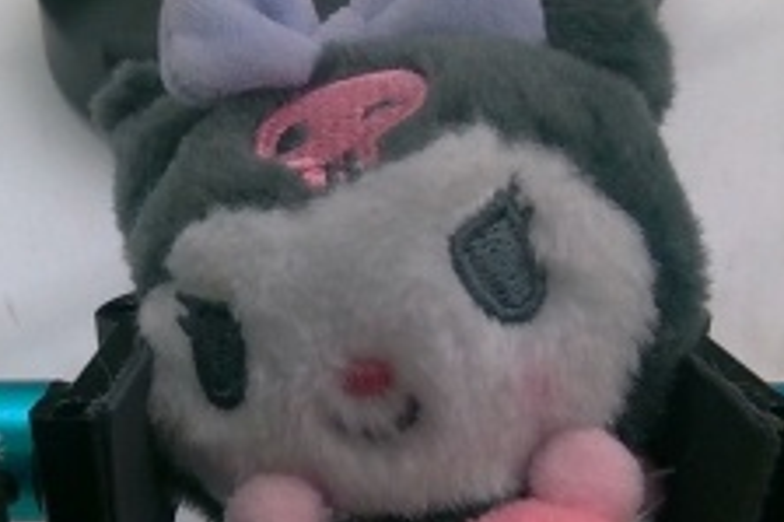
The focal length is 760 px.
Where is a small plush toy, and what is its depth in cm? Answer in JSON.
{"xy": [411, 225], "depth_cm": 8.0}
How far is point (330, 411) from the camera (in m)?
0.08
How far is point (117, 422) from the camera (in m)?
0.08
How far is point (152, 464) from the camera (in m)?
0.09
